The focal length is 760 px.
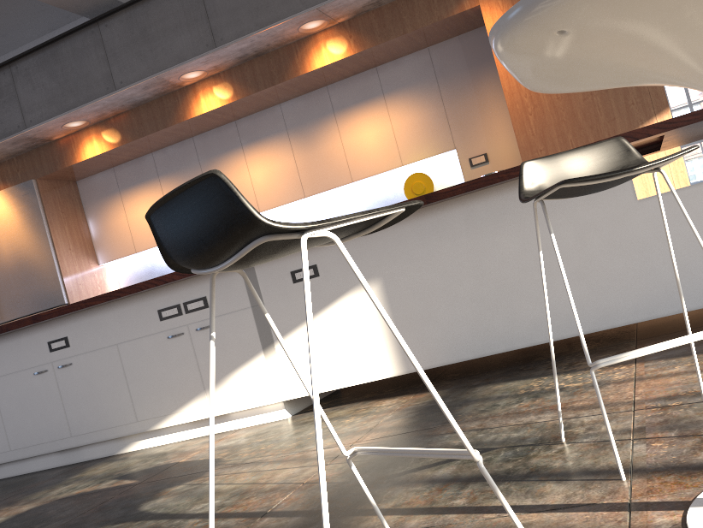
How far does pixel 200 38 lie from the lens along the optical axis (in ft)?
19.9

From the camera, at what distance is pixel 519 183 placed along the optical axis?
2155 millimetres

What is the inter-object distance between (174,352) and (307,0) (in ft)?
9.49

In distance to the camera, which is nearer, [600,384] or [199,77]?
[600,384]

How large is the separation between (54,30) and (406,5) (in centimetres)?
397

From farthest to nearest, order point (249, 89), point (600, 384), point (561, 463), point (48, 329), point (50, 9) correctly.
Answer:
point (50, 9)
point (249, 89)
point (48, 329)
point (600, 384)
point (561, 463)

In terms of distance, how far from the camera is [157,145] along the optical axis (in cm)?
731

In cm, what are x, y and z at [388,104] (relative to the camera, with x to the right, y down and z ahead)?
(32, -138, 663)

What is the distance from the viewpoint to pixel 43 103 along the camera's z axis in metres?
6.67

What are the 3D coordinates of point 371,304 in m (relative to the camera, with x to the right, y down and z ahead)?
(0.11, 0.21, 3.97)

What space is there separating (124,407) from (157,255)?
3480mm

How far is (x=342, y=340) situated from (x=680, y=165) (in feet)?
9.52

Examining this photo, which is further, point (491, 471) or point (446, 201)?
point (446, 201)

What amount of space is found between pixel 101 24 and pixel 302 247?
593 cm

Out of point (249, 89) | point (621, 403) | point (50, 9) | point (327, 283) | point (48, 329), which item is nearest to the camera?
point (621, 403)

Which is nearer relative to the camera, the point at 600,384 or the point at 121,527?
the point at 121,527

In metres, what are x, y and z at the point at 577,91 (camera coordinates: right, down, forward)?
(0.48, -0.36, 1.60)

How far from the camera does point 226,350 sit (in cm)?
430

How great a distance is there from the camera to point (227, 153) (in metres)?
7.23

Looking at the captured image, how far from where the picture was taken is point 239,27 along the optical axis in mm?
5946

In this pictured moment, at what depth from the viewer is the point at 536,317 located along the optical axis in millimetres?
3668

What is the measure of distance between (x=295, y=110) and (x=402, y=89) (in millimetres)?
1026

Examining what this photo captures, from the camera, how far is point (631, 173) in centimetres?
185
